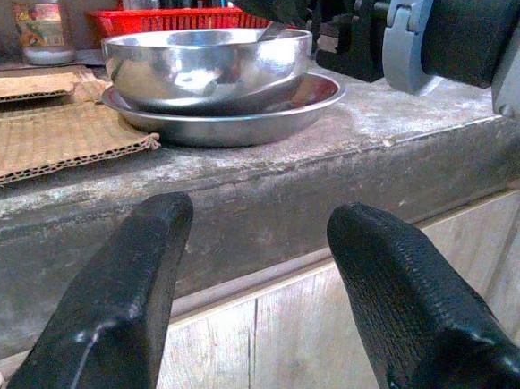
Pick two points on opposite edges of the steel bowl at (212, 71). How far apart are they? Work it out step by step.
Physical span ≈ 12.8 cm
Edge pixels: (108, 74), (306, 69)
Span in pixels = √((306 - 108)² + (74 - 69)²) = 198 px
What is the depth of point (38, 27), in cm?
51.4
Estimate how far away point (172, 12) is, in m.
0.455
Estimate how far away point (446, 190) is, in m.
0.307
